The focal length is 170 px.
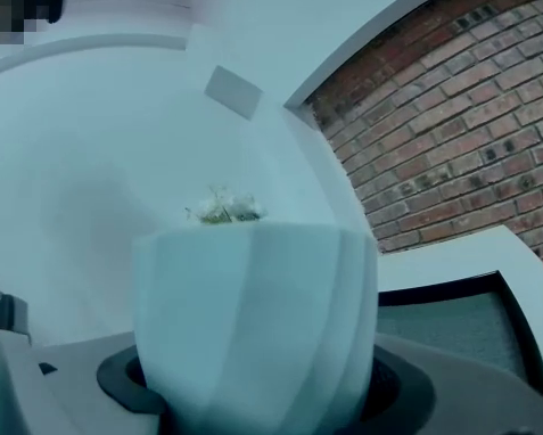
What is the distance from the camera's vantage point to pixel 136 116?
43.3cm

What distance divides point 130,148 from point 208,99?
0.41m

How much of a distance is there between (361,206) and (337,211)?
0.554ft

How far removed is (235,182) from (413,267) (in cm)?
54.1

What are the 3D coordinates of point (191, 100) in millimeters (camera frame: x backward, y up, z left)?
(-584, 473, 307)

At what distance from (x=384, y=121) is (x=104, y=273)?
92.7cm

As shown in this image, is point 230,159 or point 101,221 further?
point 230,159

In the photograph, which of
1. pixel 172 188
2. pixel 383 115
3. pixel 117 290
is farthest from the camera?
pixel 383 115

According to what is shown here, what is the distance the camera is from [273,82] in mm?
616

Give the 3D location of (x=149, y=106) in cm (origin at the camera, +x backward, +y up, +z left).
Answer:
(-47.4, 40.3, 41.6)

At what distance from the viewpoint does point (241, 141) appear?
640 mm

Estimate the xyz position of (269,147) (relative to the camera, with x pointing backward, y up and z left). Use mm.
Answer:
(-666, 278, 7)

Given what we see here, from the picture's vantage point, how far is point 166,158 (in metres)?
0.45

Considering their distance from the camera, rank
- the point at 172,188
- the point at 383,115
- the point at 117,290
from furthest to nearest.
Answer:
the point at 383,115 > the point at 172,188 > the point at 117,290

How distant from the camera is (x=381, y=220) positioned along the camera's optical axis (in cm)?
60.9

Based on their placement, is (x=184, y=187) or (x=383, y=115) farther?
(x=383, y=115)

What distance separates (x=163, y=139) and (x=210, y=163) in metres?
0.17

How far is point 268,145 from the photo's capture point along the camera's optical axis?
2.191ft

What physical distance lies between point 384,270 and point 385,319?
208mm

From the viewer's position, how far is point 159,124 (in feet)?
1.55

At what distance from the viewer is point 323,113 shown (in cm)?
67.0

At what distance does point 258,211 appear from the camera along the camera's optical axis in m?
0.37

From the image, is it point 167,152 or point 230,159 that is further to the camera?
point 230,159
